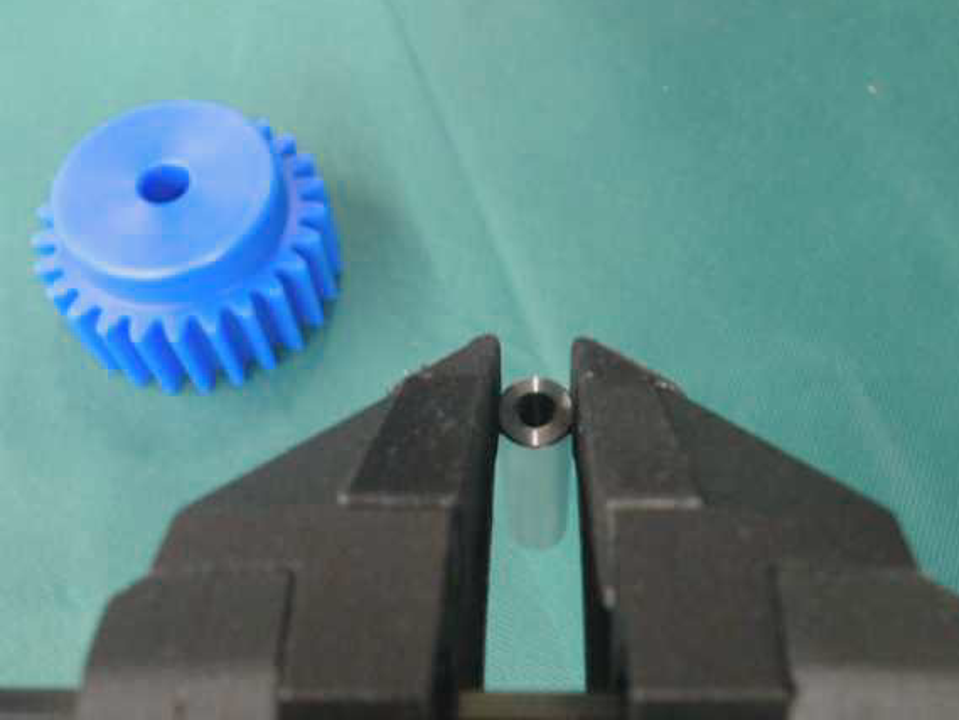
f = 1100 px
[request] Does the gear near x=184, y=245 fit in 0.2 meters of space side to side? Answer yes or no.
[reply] Yes.
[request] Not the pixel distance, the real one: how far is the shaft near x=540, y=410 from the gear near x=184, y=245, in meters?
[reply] 0.153 meters.
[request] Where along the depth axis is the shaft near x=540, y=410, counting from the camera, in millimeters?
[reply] 156 millimeters.
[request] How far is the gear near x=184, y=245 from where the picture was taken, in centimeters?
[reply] 27.6 centimeters.
